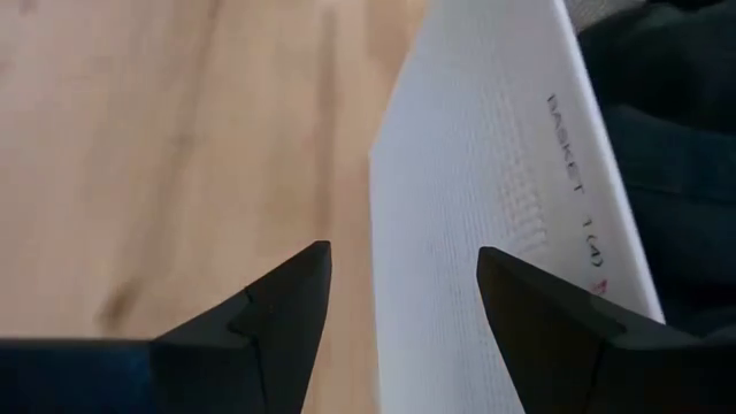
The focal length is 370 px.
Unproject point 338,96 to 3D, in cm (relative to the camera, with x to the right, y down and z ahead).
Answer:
(-2.5, -9.8, 32.5)

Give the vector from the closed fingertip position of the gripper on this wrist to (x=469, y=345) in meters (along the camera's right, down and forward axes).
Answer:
(0.030, 0.035, 0.036)

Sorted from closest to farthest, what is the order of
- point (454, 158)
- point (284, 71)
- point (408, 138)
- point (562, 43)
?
point (562, 43) → point (454, 158) → point (408, 138) → point (284, 71)

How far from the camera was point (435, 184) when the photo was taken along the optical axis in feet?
0.593

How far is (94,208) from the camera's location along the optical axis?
0.247m

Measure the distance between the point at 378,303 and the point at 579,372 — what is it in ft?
0.706

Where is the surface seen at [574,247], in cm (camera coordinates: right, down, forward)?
(5.2, 1.0, 9.3)

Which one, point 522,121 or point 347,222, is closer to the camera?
point 522,121

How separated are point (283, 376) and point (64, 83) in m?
0.306

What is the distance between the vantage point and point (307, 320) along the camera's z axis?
0.287 ft

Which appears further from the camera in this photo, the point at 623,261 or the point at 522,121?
the point at 522,121

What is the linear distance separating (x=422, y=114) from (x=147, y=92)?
0.215 meters

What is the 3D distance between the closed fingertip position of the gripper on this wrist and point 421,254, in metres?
0.090

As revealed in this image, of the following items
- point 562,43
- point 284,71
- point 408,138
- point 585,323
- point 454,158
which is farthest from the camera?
point 284,71

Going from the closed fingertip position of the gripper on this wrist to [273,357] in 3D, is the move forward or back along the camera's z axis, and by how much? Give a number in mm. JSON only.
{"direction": "back", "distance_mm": 42}

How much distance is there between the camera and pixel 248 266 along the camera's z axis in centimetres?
26.2

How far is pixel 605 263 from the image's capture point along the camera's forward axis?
0.083 meters

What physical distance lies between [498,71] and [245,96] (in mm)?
228

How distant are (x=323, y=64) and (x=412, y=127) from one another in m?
0.154

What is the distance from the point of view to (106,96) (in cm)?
27.2

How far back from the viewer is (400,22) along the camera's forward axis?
370 mm

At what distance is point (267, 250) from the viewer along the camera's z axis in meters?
0.269

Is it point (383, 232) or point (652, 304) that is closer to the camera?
point (652, 304)

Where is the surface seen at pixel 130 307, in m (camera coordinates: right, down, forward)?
(-0.151, 0.063, 0.236)

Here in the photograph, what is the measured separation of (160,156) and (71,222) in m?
0.069

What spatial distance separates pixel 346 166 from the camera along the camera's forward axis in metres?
0.306

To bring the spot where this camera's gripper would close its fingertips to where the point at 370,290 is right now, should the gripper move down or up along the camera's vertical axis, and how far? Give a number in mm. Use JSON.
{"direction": "down", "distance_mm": 43}
